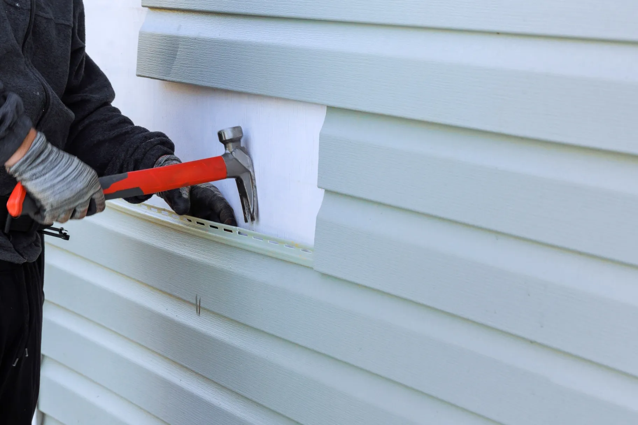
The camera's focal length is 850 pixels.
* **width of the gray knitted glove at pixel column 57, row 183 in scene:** 9.3 centimeters
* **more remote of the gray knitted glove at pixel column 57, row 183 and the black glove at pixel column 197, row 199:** The black glove
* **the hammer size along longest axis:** 33.9 centimeters
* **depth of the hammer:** 115.9 centimeters
